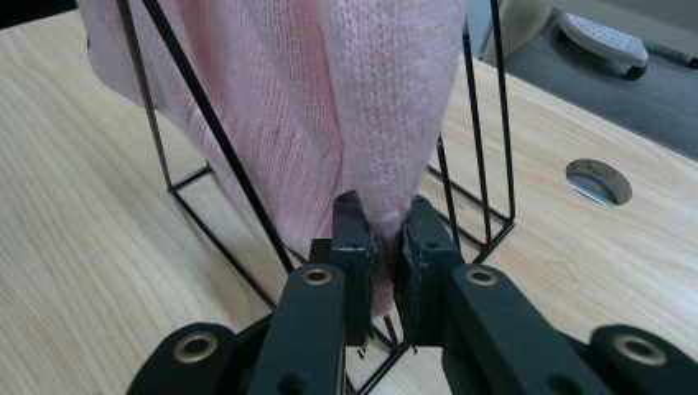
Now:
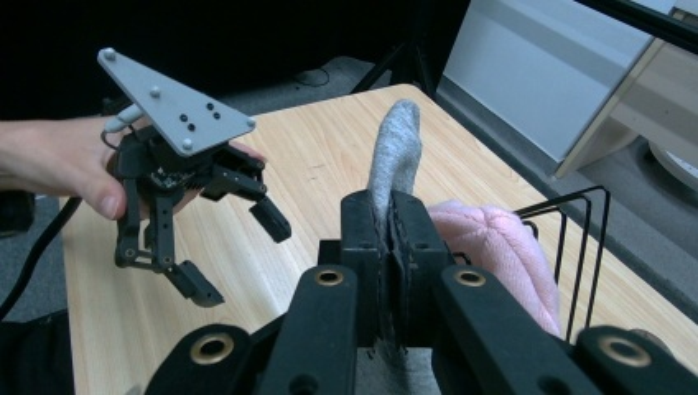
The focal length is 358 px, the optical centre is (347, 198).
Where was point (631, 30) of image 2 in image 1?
out of view
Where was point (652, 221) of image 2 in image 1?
[576, 98]
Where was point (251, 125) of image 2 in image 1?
out of view
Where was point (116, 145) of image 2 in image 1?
out of view
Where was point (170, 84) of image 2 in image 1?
out of view
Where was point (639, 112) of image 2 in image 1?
out of view
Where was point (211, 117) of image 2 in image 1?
out of view
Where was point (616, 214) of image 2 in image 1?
hidden
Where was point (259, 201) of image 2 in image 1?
out of view
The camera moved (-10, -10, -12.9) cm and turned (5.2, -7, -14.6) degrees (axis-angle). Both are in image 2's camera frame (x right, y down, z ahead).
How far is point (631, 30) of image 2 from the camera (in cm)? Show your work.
In image 1: out of view, so can't triangulate
Estimated depth ≈ 110.7 cm
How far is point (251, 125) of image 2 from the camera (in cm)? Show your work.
In image 1: out of view, so can't triangulate
Estimated depth ≈ 23.8 cm
